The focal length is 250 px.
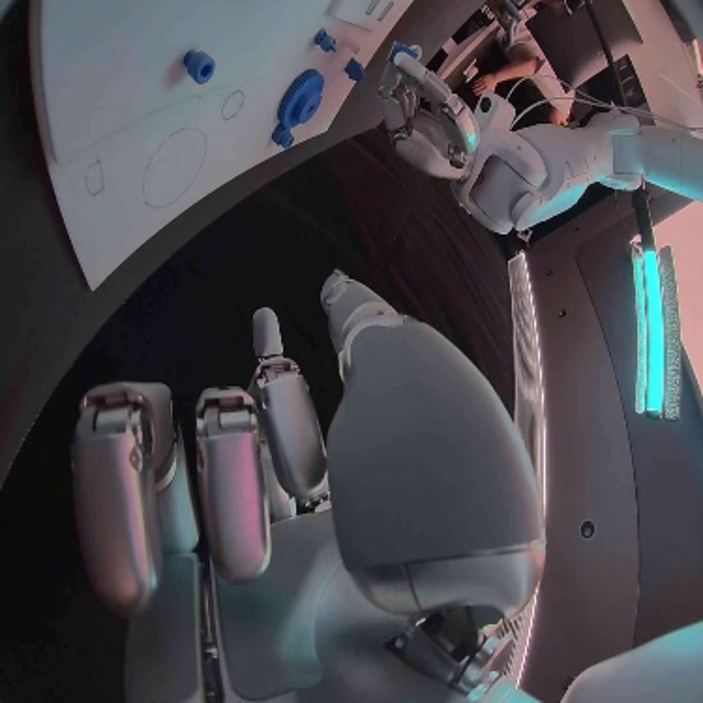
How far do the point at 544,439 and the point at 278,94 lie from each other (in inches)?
66.15

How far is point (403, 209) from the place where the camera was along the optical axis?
4.073 ft

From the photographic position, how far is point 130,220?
13.9 cm

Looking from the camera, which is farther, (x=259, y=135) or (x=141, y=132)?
(x=259, y=135)

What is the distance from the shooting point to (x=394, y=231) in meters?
1.103

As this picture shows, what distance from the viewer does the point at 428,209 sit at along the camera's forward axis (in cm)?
146.3

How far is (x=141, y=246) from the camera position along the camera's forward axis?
0.181m

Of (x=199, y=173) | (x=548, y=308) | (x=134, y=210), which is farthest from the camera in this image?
(x=548, y=308)

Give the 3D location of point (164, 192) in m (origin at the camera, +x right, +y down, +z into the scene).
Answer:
(-0.151, -0.106, 0.157)

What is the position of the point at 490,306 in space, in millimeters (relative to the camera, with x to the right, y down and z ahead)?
(1014, -268, 1693)

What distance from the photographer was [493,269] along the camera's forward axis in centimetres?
204.9

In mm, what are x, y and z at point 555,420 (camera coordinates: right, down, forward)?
(1215, 315, 1200)

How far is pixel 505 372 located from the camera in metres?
1.576

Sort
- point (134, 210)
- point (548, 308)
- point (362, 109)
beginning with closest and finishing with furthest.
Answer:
1. point (134, 210)
2. point (362, 109)
3. point (548, 308)

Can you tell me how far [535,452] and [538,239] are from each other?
6.655ft

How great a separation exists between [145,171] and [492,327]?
1854 millimetres

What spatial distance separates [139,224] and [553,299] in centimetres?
240.1

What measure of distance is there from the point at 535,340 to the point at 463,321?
2.828ft

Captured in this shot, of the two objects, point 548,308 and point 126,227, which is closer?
point 126,227

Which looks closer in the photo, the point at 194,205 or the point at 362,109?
the point at 194,205

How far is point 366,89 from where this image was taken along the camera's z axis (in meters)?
0.369

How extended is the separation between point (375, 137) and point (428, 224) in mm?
523

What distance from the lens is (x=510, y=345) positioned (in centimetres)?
179.7
